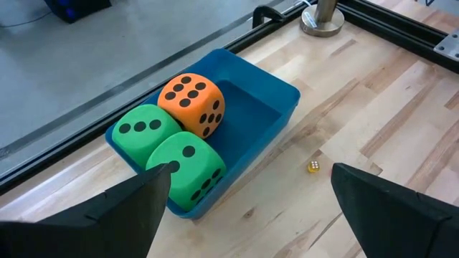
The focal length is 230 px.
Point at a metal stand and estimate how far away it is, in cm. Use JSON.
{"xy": [323, 18], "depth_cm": 52.5}
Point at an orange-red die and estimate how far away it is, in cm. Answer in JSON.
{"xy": [191, 100], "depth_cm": 34.0}
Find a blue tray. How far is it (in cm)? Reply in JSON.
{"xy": [262, 97], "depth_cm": 43.1}
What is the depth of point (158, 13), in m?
2.23
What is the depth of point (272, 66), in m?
0.49
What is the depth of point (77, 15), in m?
2.19
